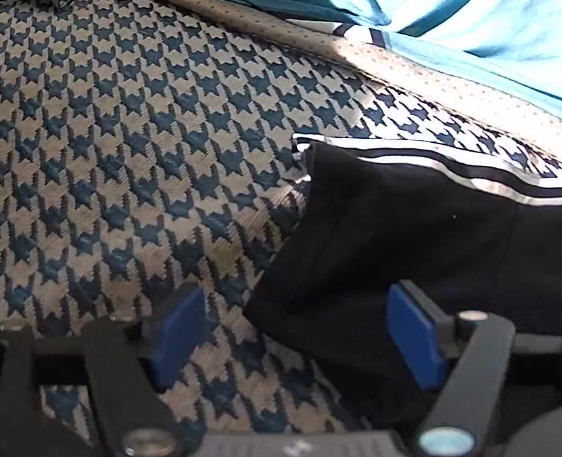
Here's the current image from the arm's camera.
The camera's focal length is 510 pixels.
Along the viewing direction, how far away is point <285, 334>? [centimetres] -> ~21.0 cm.
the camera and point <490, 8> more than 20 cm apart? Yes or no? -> Yes.
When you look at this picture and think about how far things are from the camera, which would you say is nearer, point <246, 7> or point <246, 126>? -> Point <246, 126>.
